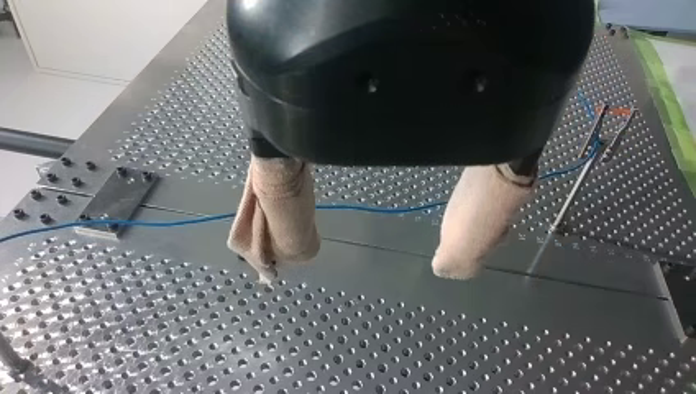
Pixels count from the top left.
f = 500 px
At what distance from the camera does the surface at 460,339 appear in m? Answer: 0.466 m.
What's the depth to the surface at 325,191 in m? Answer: 0.595 m.
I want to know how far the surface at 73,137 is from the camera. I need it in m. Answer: 1.663 m.
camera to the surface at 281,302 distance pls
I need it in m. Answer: 0.477 m.
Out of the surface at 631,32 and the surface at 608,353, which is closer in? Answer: The surface at 608,353.
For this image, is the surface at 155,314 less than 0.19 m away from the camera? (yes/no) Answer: No.
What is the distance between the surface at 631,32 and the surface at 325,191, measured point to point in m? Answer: 0.797 m.
